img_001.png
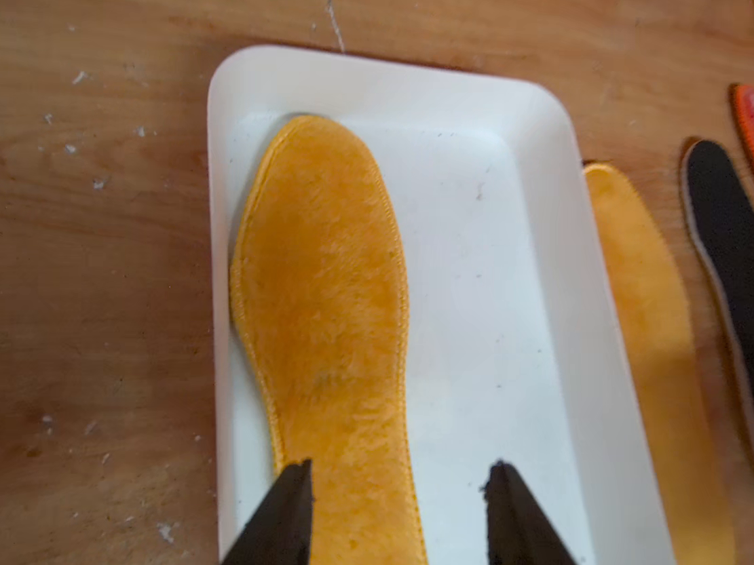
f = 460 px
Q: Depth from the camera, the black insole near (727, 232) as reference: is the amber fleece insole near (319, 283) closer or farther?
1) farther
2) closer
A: 2) closer
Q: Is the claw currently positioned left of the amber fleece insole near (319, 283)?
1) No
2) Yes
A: 1) No
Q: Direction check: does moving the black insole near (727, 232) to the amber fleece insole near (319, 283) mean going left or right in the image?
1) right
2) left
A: 2) left
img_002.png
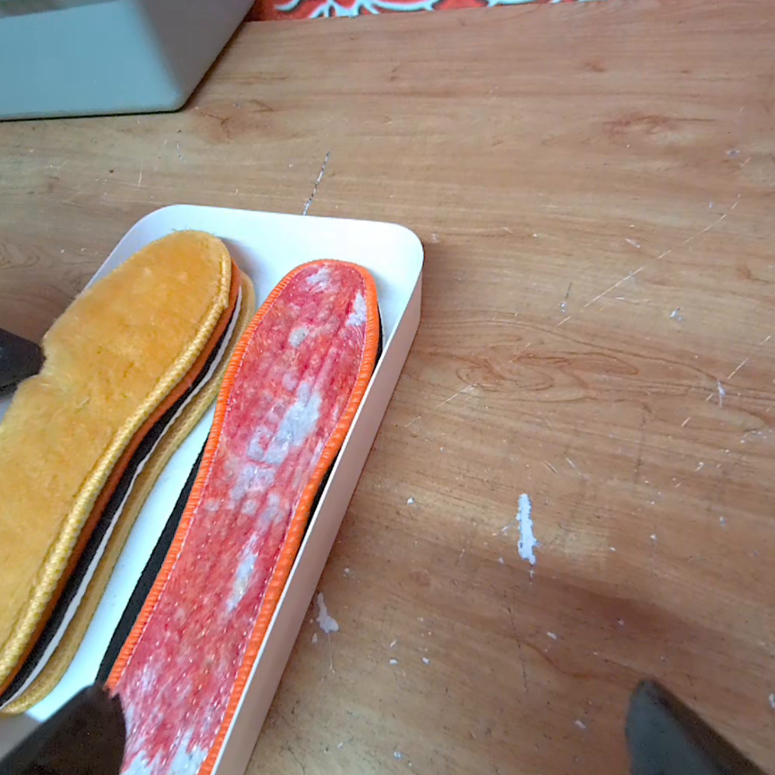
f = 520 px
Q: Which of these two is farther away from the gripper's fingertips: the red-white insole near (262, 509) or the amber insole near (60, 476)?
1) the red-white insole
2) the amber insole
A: 2) the amber insole
